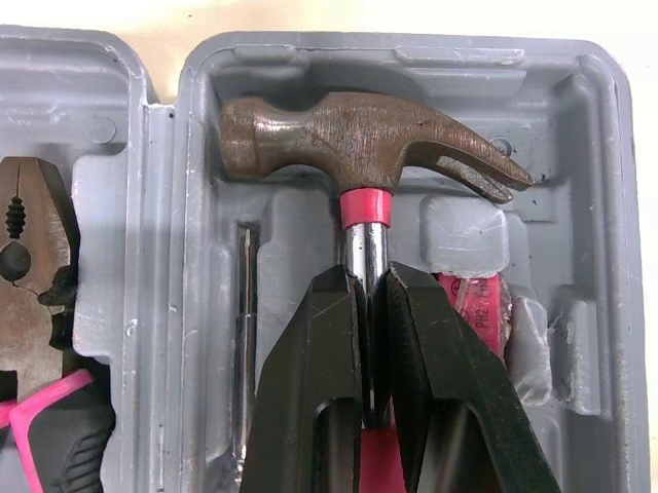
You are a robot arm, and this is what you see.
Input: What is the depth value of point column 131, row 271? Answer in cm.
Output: Close to 10.3 cm.
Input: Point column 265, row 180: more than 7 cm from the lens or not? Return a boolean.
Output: True
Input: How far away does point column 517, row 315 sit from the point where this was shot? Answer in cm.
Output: Around 10.8 cm.
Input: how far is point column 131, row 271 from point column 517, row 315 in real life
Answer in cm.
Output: The distance is about 10.2 cm.
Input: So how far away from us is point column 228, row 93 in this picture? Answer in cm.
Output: Its depth is about 10.8 cm.
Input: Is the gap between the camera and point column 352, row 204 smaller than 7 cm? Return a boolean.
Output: False
